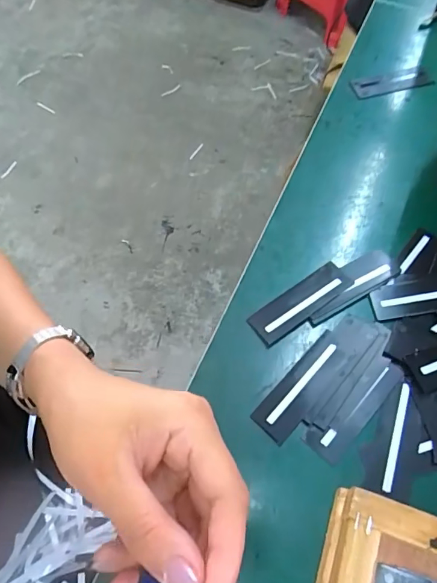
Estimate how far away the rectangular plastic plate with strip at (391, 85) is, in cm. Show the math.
Edge pixels: (352, 91), (429, 75)
Actual span ≈ 8.8 cm
Span in pixels = √((429 − 352)² + (91 − 75)²) = 79 px
Focal length ≈ 450 px
Depth = focal length × actual span ÷ span in pixels = 450 × 8.8 ÷ 79 = 50.1 cm
